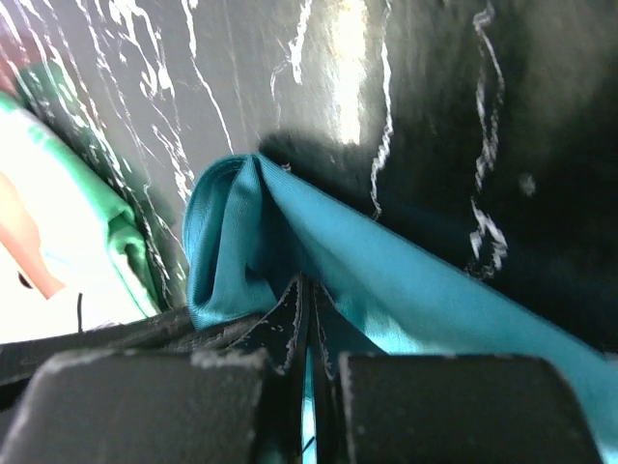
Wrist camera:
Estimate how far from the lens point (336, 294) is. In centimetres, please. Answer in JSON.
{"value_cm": 13.3}

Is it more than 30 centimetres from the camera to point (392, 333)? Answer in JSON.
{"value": false}

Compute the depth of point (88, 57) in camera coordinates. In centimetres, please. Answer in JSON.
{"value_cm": 19.7}

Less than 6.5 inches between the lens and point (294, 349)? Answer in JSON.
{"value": true}

